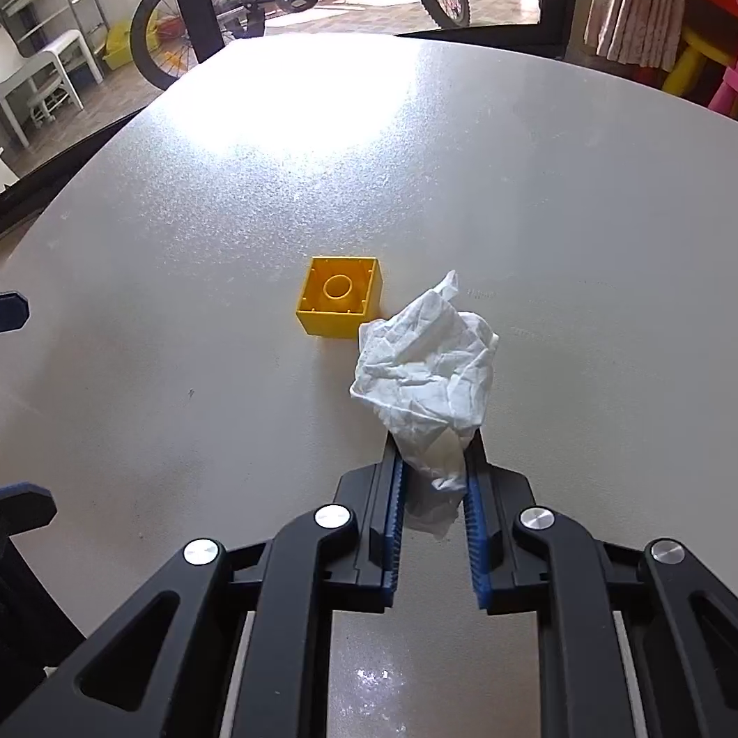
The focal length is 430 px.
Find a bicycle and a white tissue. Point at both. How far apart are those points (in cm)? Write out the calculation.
Bicycle: pixel (160, 44), depth ≈ 100.8 cm
White tissue: pixel (424, 368), depth ≈ 11.3 cm
Difference in the image plane ≈ 136.7 cm
Depth difference = 100.8 − 11.3 = 89.5 cm
Distance = √(difference in the image plane² + depth difference²) = √(136.7² + 89.5²) = 163.4 cm
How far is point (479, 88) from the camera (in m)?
0.304
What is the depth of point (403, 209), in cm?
23.5
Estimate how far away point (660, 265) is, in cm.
20.9
